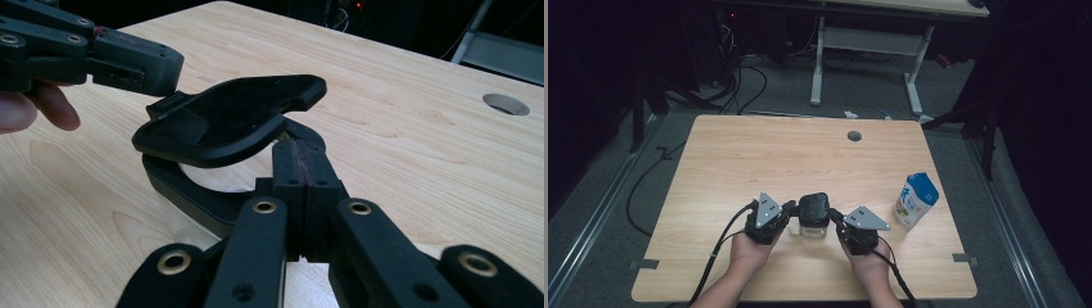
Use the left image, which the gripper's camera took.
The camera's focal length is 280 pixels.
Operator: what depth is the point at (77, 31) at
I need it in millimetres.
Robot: approximately 137 millimetres
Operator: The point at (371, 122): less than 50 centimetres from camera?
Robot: yes
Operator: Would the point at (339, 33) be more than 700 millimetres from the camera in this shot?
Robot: no
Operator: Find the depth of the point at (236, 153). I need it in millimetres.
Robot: approximately 129 millimetres
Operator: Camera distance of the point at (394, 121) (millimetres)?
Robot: approximately 301 millimetres
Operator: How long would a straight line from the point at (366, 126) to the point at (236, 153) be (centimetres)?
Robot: approximately 20.2 centimetres
